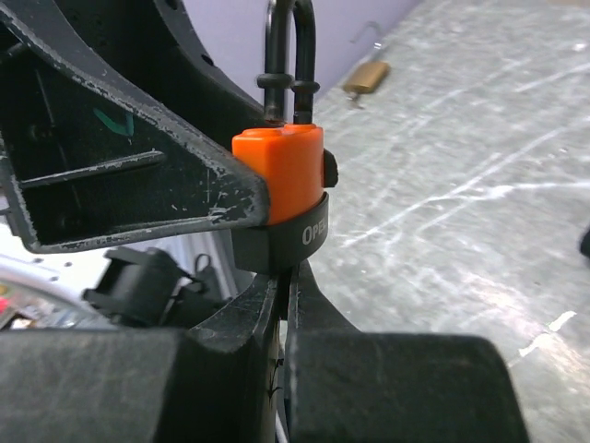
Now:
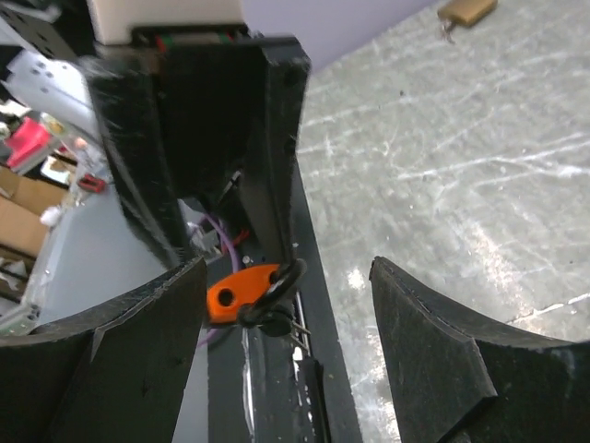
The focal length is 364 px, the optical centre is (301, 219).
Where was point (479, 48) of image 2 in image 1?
[386, 106]
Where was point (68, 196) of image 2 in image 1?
hidden
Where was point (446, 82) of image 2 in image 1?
[366, 143]
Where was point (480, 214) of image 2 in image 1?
[432, 259]
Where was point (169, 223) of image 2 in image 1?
moved
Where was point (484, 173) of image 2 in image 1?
[423, 216]
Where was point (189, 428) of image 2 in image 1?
out of view
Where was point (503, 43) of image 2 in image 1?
[405, 97]
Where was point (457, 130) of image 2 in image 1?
[387, 183]
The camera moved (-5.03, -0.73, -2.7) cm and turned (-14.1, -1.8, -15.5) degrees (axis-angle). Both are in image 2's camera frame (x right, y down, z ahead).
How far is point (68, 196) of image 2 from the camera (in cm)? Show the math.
Same point in image 1: hidden, so can't triangulate
Depth ≈ 88.3 cm
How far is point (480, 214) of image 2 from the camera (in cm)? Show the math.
Same point in image 1: (432, 259)
Lens distortion: small
With the camera's turn undone = (432, 259) rotated by (14.1, 1.8, 15.5) degrees = (440, 205)
Shift in x = 440 - 480 = -40 px
Pixels from centre = 440 - 301 = 139 px
Depth = (focal length · move right - pixels from centre · move ahead) / shift = (364 · (-5.03) - 139 · (-2.7)) / (-40) = (-1830.92 - (-375.3)) / (-40) = -1455.62 / (-40) = 36.4 cm
